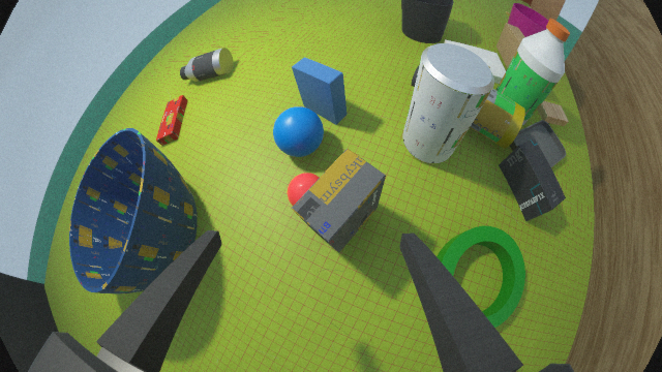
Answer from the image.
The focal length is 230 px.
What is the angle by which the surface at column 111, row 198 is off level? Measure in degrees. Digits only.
80

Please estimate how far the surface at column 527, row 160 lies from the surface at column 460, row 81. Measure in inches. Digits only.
5.3

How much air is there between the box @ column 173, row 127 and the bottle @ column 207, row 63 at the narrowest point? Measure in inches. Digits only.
1.4

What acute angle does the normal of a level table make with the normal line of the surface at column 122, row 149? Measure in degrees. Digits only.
87

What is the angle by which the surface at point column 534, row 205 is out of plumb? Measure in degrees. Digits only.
0

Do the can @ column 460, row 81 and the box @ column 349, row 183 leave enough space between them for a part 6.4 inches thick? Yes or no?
No

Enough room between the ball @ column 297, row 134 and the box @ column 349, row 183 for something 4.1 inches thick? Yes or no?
No

